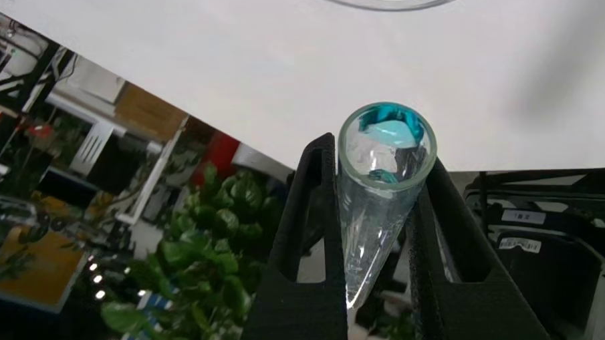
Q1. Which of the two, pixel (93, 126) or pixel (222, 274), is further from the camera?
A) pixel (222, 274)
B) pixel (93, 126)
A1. B)

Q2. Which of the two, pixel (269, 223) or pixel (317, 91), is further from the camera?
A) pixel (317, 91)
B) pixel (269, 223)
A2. B)

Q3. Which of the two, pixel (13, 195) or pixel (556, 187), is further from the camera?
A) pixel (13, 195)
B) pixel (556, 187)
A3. A)

